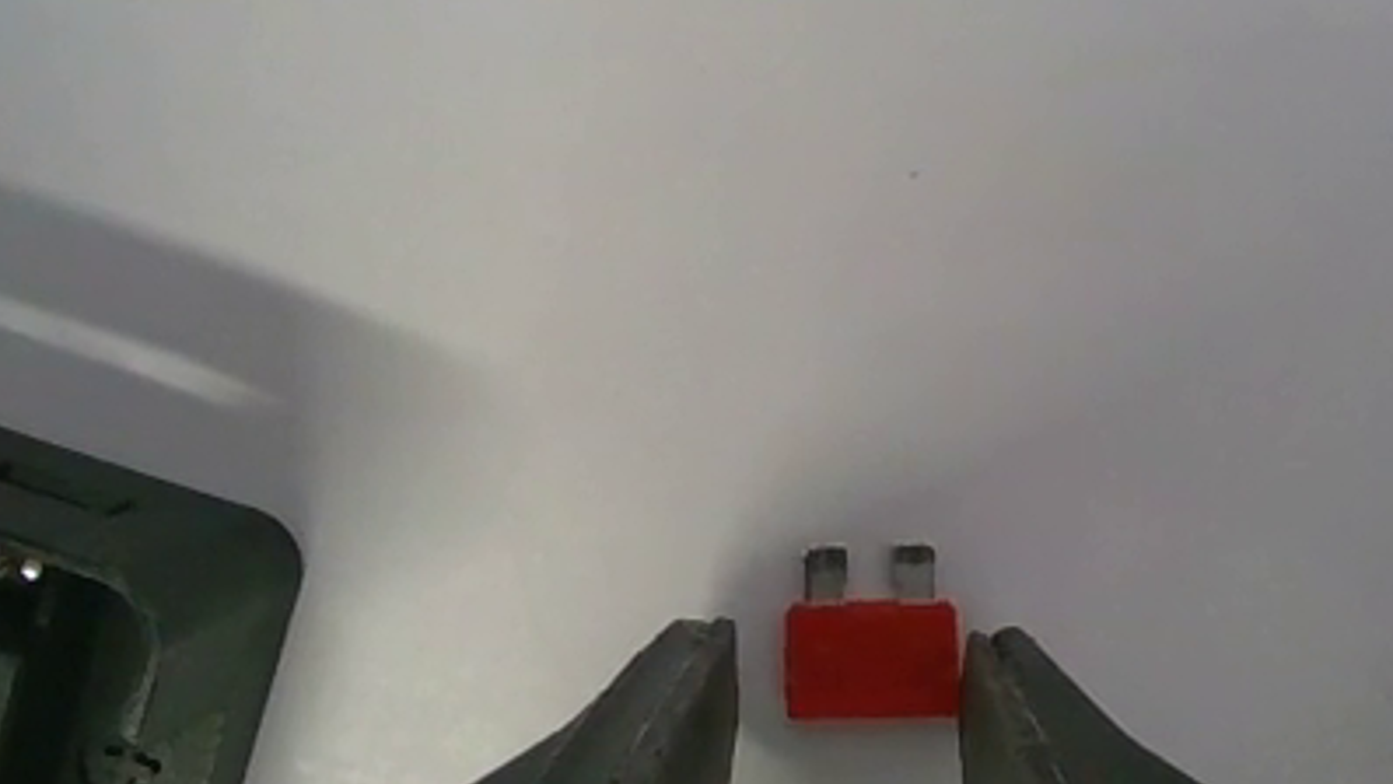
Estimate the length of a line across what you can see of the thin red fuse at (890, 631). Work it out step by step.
Physical size ~ 1.8 cm
Edges: (785, 631), (957, 631)
Size in pixels = 957 - 785 = 172 px
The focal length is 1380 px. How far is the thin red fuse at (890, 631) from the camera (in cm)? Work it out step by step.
Depth = focal length * physical size / size in pixels = 1380 * 1.8 / 172 = 14.4 cm
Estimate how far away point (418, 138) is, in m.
0.14
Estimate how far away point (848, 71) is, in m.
0.14
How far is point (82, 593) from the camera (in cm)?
12.7
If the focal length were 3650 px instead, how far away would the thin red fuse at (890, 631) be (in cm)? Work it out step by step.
Depth = focal length * physical size / size in pixels = 3650 * 1.8 / 172 = 38.2 cm
